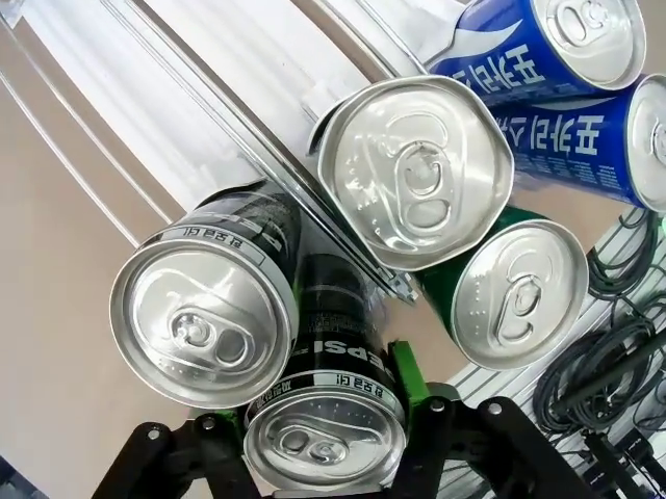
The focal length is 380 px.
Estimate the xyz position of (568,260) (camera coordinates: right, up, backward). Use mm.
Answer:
(76, -2, -104)

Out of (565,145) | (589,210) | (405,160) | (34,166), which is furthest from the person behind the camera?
(589,210)

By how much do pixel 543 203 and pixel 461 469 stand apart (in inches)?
18.03

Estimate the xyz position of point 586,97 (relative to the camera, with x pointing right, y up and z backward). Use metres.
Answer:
(0.097, 0.060, -0.112)

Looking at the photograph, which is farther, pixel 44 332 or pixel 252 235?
pixel 44 332

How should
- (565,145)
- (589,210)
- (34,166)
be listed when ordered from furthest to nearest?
(589,210)
(34,166)
(565,145)

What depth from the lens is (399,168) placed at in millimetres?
91

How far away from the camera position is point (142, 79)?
0.201m

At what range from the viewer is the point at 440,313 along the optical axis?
112mm

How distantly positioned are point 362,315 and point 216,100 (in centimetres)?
15.3

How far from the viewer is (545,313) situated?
0.108 m

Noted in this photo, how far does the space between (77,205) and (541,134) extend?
28.8 cm

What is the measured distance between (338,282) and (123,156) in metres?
0.167

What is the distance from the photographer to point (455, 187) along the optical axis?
93 mm

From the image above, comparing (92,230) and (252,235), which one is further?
(92,230)

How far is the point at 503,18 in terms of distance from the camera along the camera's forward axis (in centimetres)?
10.0

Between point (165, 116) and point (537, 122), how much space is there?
0.207m

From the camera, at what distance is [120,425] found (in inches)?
11.20

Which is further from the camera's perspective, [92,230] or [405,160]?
[92,230]

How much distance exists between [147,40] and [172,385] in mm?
210

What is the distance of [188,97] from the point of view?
0.677 feet

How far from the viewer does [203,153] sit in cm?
21.7

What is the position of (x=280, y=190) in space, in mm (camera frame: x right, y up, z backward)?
(-31, 38, -225)
